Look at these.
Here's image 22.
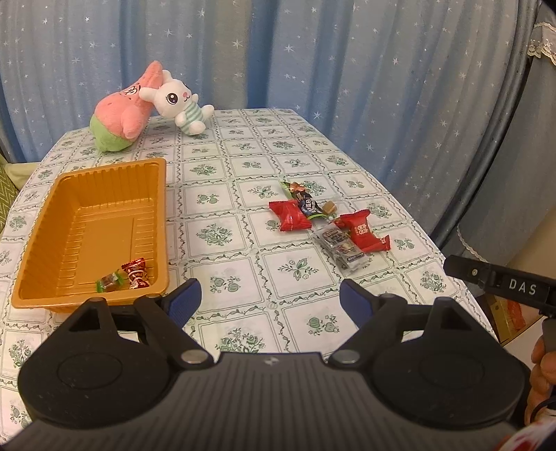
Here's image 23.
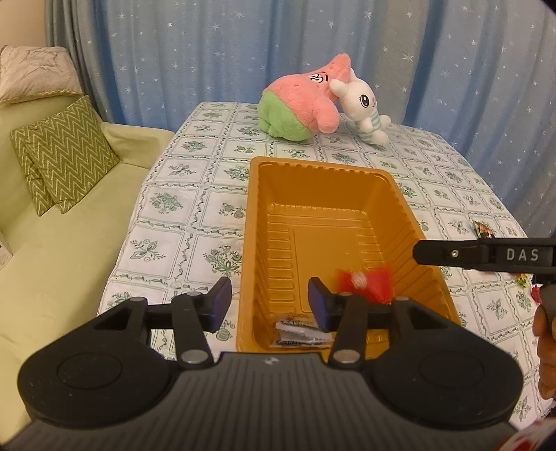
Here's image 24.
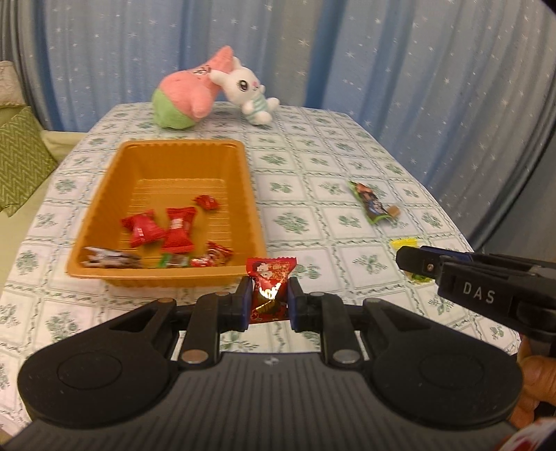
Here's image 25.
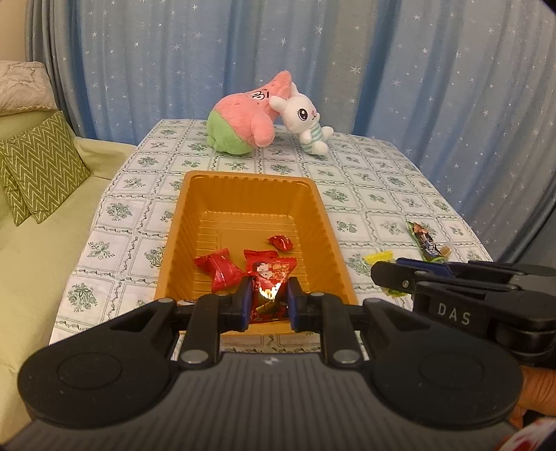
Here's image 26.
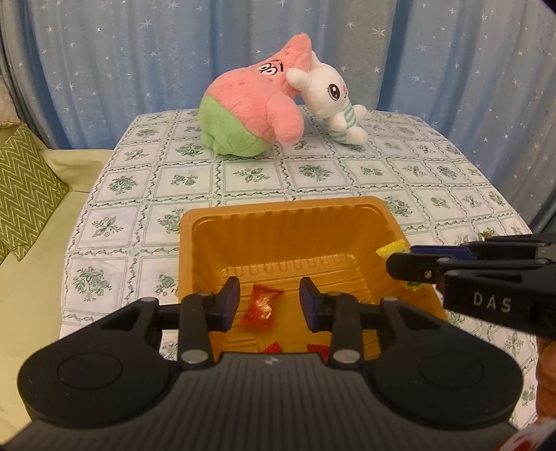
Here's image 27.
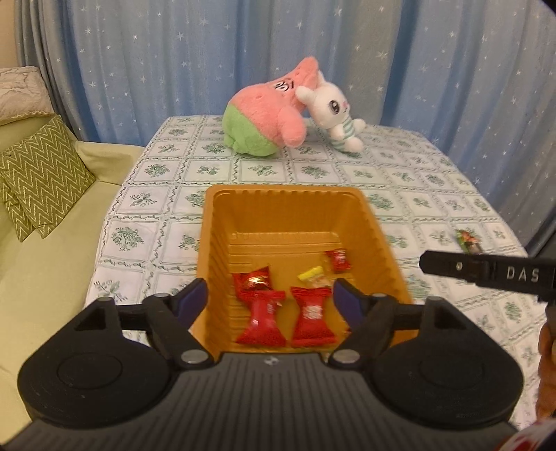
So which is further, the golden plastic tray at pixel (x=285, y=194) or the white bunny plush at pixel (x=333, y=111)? white bunny plush
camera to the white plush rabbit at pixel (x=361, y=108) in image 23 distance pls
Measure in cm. 49.8
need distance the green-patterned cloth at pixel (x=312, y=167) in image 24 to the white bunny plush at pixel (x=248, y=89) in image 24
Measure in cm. 25.1
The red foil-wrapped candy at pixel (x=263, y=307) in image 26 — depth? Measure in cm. 23.9
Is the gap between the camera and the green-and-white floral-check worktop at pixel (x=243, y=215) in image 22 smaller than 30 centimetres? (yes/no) no
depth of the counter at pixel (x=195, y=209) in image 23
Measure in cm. 36.6
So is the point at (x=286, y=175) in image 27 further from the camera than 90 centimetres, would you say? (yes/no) no
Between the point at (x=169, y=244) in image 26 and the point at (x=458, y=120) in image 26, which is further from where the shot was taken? point at (x=458, y=120) in image 26
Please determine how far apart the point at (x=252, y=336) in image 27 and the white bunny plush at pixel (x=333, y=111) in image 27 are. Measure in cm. 43.5
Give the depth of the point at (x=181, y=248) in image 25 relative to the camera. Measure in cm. 31.0
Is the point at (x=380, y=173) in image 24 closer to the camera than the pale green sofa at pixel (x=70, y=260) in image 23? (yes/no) yes
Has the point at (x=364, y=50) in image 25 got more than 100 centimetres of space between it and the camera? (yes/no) no
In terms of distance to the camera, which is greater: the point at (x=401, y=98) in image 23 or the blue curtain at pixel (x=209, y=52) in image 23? blue curtain at pixel (x=209, y=52) in image 23
